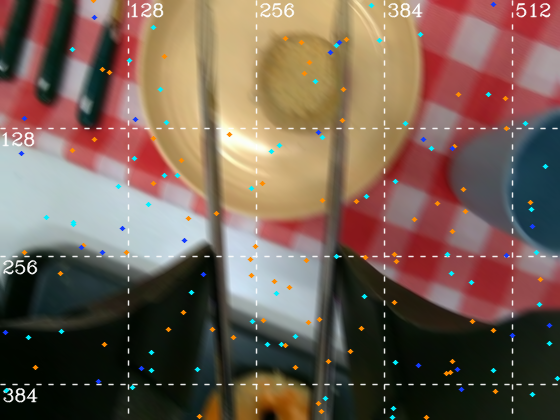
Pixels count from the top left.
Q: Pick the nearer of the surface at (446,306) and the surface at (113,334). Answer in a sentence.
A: Between the surface at (446,306) and the surface at (113,334), the lens is nearest to the surface at (113,334).
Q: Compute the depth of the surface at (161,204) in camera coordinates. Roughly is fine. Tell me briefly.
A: The surface at (161,204) sits 289 millimetres from the camera.
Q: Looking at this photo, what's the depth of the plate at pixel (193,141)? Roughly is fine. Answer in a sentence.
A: From where the picture was taken, the plate at pixel (193,141) is about 265 millimetres away.
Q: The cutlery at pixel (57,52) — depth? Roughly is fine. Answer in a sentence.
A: Looking through the camera, the cutlery at pixel (57,52) is about 266 millimetres away.
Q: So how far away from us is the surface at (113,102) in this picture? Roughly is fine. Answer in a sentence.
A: From the look of it, the surface at (113,102) is 274 millimetres from the camera.
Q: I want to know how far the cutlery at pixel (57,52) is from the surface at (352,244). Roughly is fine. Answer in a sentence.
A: The straight-line distance between the cutlery at pixel (57,52) and the surface at (352,244) is 275 millimetres.
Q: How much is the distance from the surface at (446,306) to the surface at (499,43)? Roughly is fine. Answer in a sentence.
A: The straight-line distance between the surface at (446,306) and the surface at (499,43) is 202 millimetres.
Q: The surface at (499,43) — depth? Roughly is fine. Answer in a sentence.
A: The surface at (499,43) appears at a camera distance of 246 millimetres.
